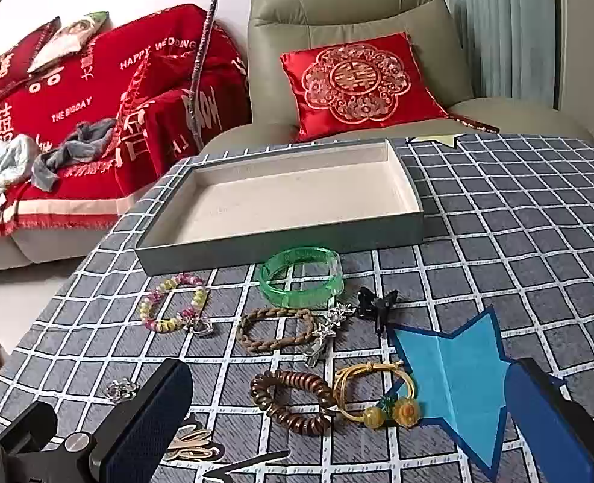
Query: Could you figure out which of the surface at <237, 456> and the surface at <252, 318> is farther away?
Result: surface at <252, 318>
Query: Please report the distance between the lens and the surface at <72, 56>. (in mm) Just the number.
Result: 1490
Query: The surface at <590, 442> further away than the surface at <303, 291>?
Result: no
